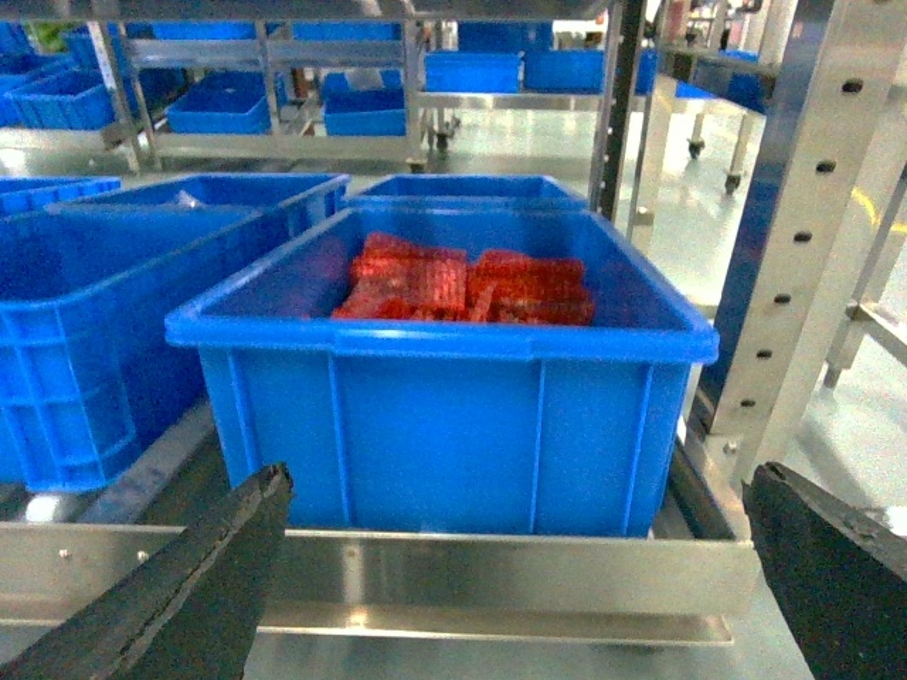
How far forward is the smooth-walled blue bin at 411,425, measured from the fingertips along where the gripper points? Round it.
around 0.22 meters
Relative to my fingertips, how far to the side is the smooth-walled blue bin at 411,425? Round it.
left 0.05 meters
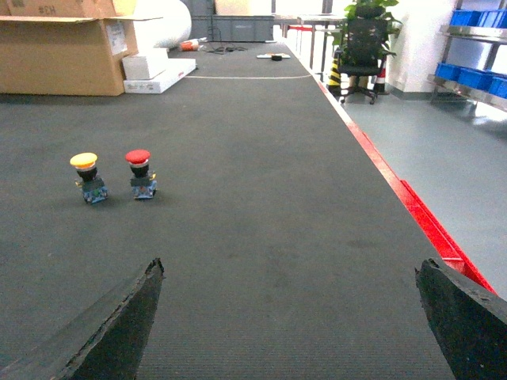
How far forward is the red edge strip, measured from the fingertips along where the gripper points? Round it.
around 0.27 meters
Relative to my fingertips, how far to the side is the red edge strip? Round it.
right 0.26 meters
